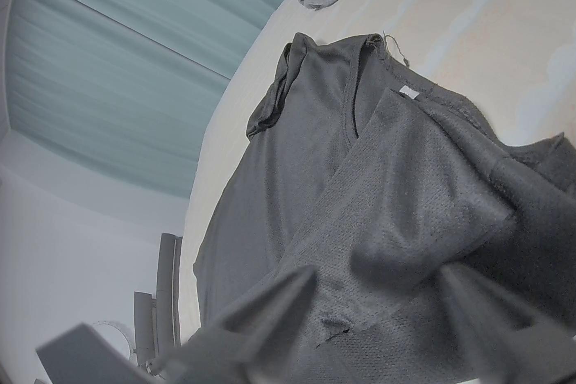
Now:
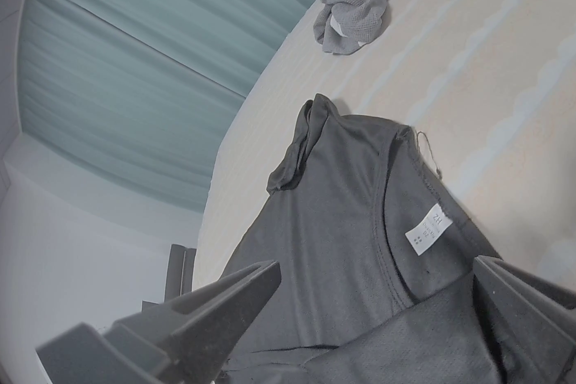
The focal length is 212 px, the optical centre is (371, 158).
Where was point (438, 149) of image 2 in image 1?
[405, 46]
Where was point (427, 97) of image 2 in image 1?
[396, 13]
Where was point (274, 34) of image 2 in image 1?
[260, 14]
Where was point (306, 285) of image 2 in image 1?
[277, 209]
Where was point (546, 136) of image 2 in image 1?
[504, 12]
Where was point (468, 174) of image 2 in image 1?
[434, 56]
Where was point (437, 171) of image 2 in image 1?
[404, 61]
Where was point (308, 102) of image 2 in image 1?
[288, 45]
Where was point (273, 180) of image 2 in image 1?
[252, 121]
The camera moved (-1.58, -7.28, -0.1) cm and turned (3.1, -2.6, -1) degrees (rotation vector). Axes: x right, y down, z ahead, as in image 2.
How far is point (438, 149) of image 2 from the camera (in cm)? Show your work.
Same point in image 1: (405, 46)
Lens distortion: too large to triangulate
Depth ≈ 15.9 cm
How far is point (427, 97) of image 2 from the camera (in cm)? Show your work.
Same point in image 1: (396, 13)
Lens distortion: too large to triangulate
Depth ≈ 18.6 cm
